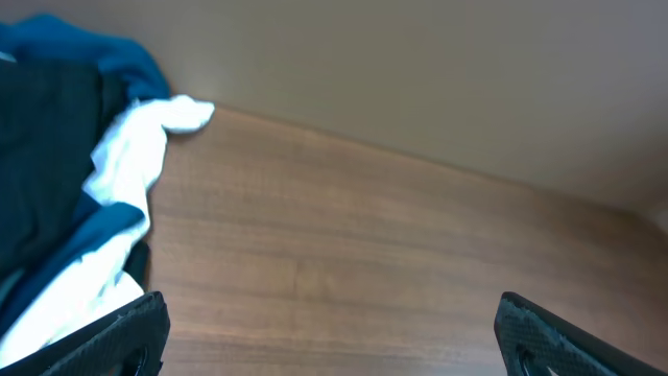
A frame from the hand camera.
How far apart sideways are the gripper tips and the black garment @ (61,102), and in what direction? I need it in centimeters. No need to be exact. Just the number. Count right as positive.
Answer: -30
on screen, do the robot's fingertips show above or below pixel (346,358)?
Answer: above
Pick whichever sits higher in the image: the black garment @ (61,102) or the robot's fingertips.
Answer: the black garment @ (61,102)
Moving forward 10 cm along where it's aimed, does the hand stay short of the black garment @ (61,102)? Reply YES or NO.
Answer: YES
